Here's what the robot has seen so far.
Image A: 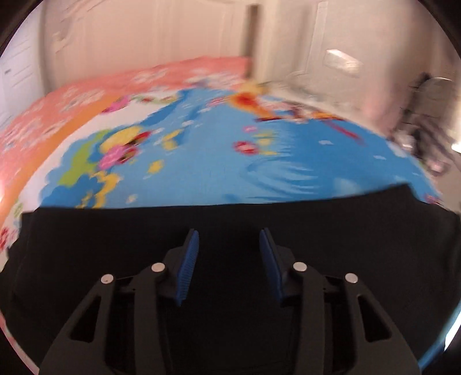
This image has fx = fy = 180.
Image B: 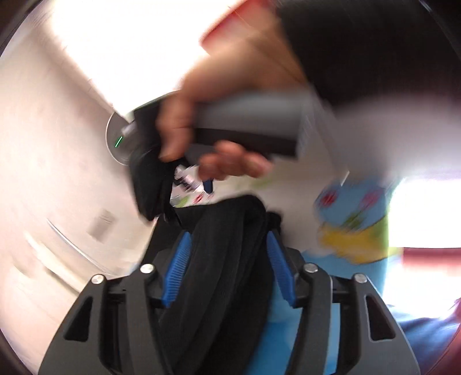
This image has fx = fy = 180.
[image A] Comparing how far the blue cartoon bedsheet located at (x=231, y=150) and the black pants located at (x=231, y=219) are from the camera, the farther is the blue cartoon bedsheet.
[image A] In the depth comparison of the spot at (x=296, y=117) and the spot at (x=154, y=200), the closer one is the spot at (x=154, y=200).
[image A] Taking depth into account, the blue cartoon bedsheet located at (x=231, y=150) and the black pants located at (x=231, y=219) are 4.8 inches apart.
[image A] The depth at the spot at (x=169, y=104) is 14.4 inches.
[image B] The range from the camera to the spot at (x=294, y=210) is 9.1 inches.
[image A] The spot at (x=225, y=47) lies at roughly 22.6 inches from the camera.
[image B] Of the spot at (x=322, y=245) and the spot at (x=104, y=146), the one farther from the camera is the spot at (x=104, y=146).
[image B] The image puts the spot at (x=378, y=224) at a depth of 4.9 inches.
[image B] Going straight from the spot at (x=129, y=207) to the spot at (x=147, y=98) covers 24.4 inches.
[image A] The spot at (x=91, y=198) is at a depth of 6.8 inches.
